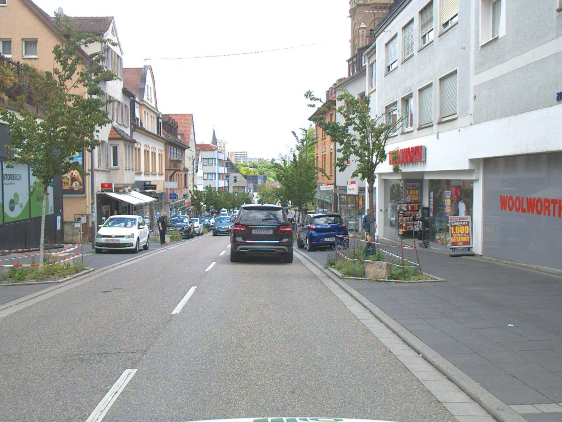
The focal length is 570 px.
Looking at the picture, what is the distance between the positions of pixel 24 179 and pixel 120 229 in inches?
157

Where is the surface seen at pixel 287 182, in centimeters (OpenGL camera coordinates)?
(38, 168, -3485)

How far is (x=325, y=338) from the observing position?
6948 millimetres

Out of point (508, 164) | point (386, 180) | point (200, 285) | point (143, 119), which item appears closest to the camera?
point (200, 285)

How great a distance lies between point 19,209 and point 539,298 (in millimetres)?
18099

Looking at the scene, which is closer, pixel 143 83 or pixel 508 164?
pixel 508 164

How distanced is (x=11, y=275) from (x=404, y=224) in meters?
17.2

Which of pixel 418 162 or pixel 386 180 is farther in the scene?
pixel 386 180

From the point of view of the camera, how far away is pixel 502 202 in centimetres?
1584

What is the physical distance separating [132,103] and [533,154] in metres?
34.7

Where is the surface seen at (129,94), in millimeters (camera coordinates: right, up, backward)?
(-10847, 7897, -40266)

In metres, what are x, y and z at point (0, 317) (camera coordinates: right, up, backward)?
(-4.35, -1.57, -8.70)

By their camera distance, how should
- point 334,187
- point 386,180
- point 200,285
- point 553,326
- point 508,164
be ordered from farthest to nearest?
point 334,187, point 386,180, point 508,164, point 200,285, point 553,326

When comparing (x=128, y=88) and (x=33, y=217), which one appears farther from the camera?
(x=128, y=88)

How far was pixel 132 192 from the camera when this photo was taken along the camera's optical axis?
39262 mm

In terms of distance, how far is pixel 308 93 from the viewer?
1487 cm

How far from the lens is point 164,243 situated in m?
29.7

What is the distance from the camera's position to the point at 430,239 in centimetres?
2206

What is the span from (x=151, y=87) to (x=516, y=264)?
4194 centimetres

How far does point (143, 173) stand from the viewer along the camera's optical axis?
152 ft

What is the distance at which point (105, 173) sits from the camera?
3405cm

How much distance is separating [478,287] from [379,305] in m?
2.65

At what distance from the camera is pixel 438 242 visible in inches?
837
